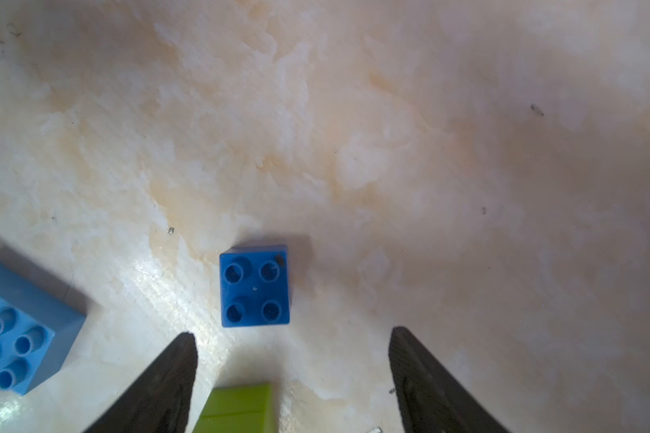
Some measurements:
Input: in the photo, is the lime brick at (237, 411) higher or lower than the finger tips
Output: Lower.
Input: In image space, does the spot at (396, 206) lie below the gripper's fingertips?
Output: No.
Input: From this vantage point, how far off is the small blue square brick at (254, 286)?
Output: Approximately 12.5 centimeters.
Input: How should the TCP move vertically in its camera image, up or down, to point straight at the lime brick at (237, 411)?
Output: Down.
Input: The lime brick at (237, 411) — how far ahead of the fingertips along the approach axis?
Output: Approximately 0.6 centimeters.
